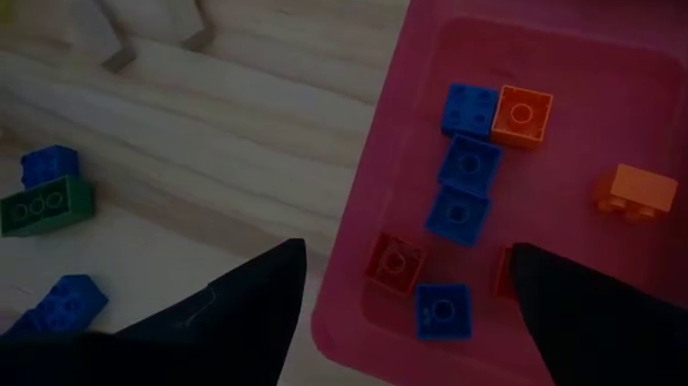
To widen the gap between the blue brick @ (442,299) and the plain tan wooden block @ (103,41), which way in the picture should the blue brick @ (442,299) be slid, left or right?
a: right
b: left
a
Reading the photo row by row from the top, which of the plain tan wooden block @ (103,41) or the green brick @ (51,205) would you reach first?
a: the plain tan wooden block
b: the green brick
a
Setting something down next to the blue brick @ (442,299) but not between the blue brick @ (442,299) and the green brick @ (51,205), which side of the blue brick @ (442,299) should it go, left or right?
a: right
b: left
a
